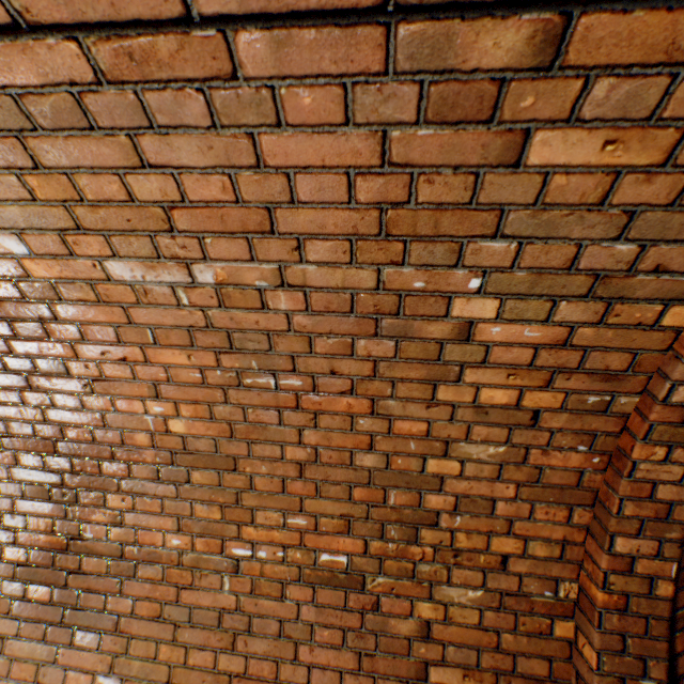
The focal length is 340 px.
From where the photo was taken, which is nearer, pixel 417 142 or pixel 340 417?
pixel 417 142

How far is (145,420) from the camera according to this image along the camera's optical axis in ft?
5.16

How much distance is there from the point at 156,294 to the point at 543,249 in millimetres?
1248

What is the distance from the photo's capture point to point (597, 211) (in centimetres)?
86

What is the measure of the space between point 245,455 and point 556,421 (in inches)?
51.7

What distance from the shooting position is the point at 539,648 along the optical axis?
1.55 meters

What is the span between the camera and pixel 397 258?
1.01 m

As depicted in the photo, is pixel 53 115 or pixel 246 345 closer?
pixel 53 115

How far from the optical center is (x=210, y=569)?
5.65ft

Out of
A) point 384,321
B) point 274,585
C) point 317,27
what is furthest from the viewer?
point 274,585

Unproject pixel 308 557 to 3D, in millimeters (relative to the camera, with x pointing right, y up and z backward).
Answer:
(-163, -1043, -1656)

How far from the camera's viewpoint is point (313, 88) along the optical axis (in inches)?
28.3

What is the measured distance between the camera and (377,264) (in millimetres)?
1036

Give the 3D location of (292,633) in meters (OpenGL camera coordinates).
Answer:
(-0.24, -1.42, -1.67)

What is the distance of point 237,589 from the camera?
171cm

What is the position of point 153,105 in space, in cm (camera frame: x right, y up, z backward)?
(-43, 54, -78)

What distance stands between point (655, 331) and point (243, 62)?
4.44 ft

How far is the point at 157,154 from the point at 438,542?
5.93ft

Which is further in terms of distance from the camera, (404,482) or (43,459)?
(43,459)

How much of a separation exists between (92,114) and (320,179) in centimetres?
55

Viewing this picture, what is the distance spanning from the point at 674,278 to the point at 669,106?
489mm

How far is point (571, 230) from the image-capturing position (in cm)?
90

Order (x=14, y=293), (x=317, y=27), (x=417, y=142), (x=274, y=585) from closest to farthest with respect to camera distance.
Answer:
(x=317, y=27)
(x=417, y=142)
(x=14, y=293)
(x=274, y=585)
